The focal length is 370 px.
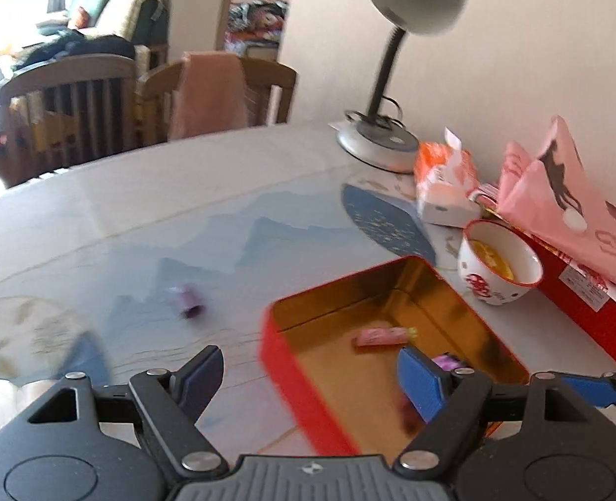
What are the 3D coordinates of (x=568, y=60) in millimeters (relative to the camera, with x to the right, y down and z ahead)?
(481, -359, 497)

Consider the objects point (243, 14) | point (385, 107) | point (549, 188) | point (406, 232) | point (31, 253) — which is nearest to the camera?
point (31, 253)

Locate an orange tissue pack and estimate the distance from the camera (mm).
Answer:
(444,180), 487 mm

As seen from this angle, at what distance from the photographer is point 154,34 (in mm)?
1595

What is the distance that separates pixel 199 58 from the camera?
32.46 inches

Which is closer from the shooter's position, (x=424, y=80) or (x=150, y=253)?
(x=150, y=253)

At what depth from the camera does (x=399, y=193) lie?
57.4 centimetres

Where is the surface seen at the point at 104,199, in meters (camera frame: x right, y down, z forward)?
(-0.265, -0.069, 0.429)

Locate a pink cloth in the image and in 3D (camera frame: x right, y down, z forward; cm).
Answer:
(206, 91), at (-26.3, -41.6, 88.0)

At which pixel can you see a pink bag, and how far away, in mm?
(578, 200), 428 mm

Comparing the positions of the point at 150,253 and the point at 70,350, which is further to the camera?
the point at 150,253

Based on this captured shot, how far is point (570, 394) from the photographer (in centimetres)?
7.4

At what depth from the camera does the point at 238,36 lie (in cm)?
291.7

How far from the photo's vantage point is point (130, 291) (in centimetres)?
33.7

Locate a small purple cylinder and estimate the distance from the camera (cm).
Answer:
(189, 301), 32.7 cm

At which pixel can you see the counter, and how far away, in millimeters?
(167, 210), 436 millimeters

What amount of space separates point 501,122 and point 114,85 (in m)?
1.030

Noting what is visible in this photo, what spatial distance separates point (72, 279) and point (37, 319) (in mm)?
60

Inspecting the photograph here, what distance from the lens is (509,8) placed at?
1.771 feet

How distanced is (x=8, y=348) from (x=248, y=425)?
0.239 meters

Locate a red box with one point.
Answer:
[598,299]

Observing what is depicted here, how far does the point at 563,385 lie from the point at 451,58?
0.795 meters

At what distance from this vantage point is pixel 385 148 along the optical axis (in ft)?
2.055
